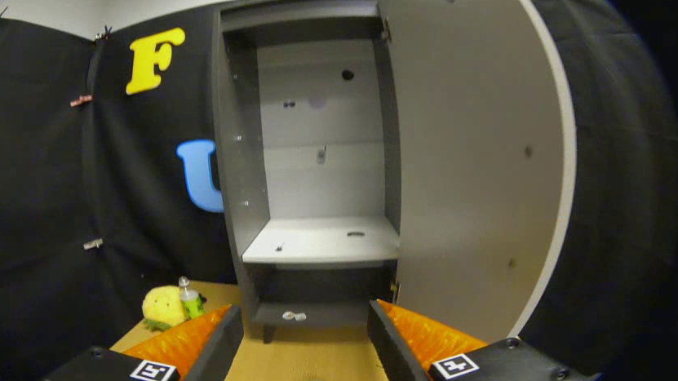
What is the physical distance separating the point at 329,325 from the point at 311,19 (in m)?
0.776

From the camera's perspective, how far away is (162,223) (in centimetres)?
88.6

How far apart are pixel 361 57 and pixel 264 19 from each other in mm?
344

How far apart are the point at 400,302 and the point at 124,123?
1.201m

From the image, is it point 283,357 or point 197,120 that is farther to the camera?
point 197,120

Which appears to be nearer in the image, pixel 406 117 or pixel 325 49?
pixel 406 117

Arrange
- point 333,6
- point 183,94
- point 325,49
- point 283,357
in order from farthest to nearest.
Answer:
point 183,94
point 325,49
point 283,357
point 333,6

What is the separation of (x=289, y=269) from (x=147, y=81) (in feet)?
3.323

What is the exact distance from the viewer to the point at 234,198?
515mm

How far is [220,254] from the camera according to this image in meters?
0.961

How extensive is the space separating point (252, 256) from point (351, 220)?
0.324m

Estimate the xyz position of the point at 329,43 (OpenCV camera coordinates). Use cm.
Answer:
(-1.4, -50.2, 68.6)

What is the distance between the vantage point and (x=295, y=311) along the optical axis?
1.973ft

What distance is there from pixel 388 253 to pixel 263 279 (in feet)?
1.188

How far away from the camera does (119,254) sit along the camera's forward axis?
0.881 meters

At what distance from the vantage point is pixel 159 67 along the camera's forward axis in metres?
0.795

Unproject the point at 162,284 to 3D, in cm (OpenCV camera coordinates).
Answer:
(-78.6, 49.5, 95.2)

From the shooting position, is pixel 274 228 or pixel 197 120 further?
pixel 197 120

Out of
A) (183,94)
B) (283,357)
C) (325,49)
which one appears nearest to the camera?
(283,357)

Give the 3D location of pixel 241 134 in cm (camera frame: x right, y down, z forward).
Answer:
(-22.3, -15.1, 57.5)

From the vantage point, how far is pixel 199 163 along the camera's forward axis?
889mm

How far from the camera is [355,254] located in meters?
0.529

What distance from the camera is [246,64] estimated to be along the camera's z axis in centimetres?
60.5
